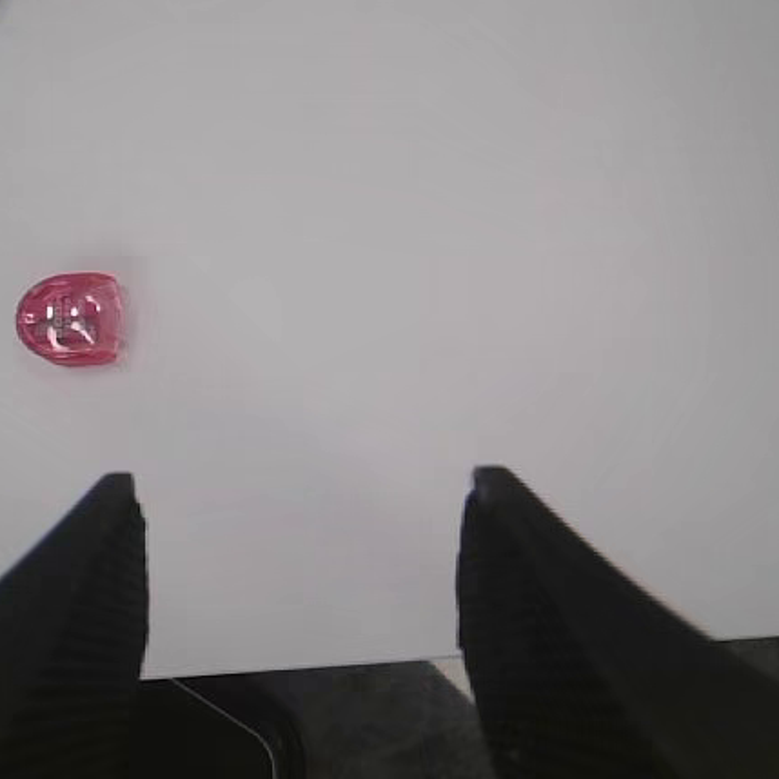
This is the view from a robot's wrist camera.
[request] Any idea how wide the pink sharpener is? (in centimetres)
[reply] 4.2 cm
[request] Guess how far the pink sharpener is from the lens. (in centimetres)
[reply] 36.0 cm
